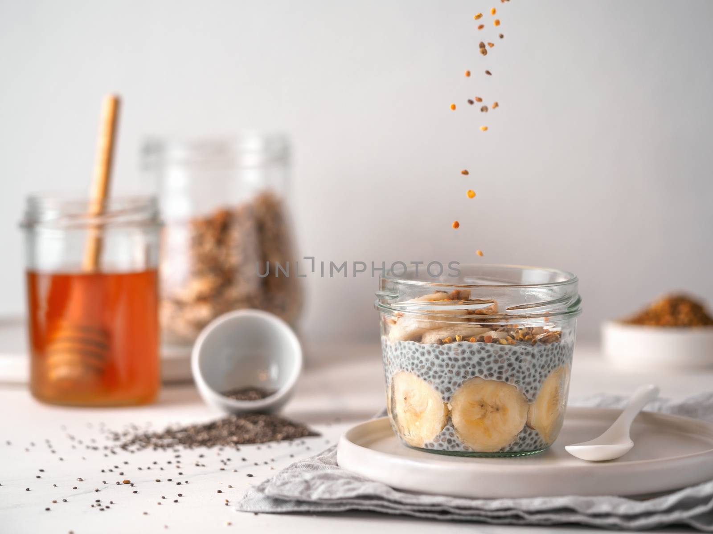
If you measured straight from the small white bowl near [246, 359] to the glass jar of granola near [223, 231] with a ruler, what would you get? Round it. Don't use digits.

ten centimetres

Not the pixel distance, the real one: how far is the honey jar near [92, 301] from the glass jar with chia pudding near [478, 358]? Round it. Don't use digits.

twenty-five centimetres

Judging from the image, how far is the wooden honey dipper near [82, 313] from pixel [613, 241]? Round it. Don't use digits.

thirty-nine centimetres

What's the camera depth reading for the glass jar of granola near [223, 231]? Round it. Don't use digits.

seventy-two centimetres

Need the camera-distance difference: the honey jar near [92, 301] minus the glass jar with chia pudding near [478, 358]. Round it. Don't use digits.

sixteen centimetres

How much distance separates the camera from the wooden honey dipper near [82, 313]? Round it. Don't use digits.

sixty-five centimetres

